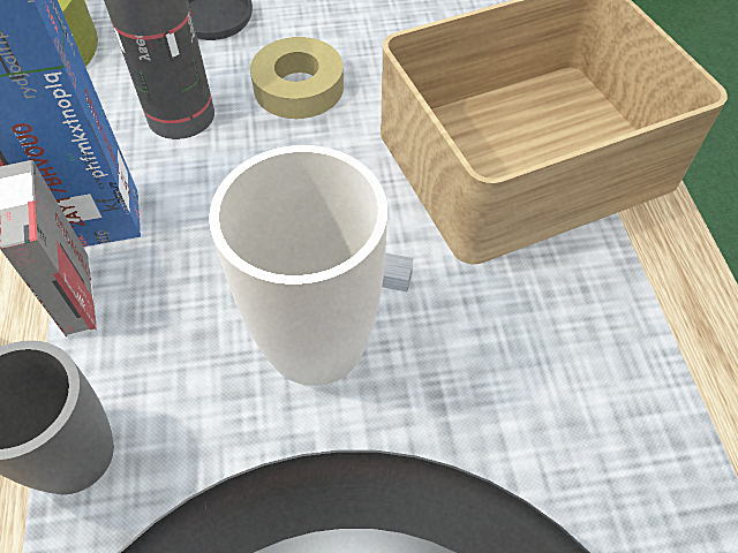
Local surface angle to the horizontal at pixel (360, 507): 36°
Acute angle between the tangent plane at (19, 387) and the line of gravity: 3°
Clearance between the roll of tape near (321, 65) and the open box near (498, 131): 41 mm
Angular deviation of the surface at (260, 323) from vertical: 2°
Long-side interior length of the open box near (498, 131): 160 mm
